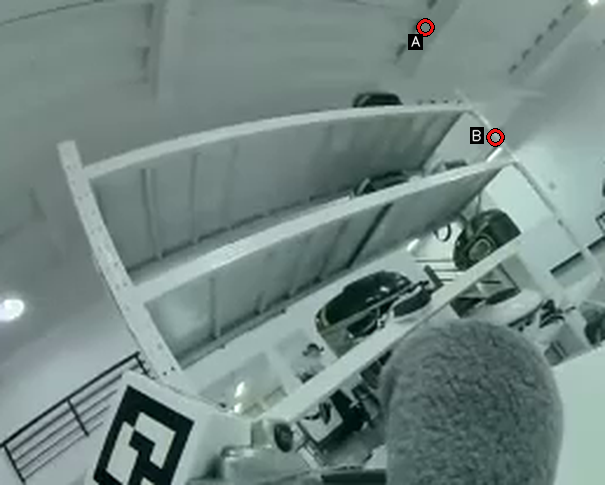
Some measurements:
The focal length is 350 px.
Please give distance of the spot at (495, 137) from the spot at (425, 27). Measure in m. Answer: 1.4 metres
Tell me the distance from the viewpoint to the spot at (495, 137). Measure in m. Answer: 1.9 metres
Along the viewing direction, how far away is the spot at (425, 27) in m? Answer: 2.7 metres
